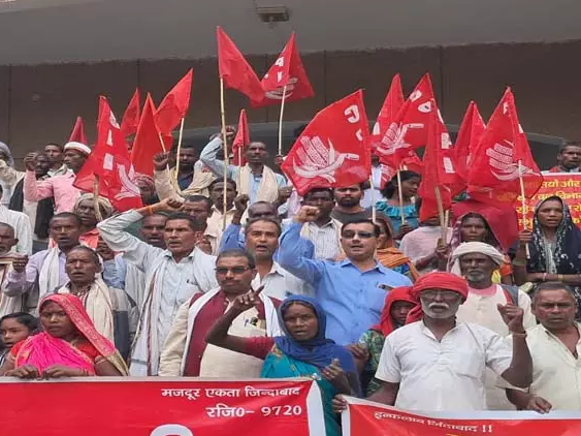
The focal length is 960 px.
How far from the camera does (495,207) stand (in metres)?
6.34

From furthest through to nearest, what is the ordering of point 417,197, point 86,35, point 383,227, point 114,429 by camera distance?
point 86,35
point 417,197
point 383,227
point 114,429

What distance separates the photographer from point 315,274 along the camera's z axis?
190 inches

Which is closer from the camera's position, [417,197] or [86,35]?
[417,197]

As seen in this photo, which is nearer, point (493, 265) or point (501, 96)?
point (493, 265)

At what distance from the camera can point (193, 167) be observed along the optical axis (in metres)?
8.78

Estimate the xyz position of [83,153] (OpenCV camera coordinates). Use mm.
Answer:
(-1720, -534, 7932)

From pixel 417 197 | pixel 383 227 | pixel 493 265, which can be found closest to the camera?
pixel 493 265

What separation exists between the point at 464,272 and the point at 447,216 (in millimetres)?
1663

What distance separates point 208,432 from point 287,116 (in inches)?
331

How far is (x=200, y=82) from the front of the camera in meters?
12.4

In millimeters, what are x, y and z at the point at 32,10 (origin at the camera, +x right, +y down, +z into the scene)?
(-2831, -2269, 10506)

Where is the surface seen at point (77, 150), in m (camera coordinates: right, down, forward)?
(-1.76, -0.56, 7.93)

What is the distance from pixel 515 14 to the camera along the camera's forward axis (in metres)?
10.9

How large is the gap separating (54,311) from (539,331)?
2190 millimetres

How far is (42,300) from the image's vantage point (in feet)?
14.7

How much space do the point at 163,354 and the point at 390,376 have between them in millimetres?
1114

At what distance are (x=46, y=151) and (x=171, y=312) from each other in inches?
129

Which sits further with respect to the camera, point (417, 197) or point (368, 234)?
point (417, 197)

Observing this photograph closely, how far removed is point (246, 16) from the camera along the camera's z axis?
1080 cm

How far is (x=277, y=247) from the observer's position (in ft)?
16.4

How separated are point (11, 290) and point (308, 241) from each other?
185 centimetres

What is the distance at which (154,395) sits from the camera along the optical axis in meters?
4.05
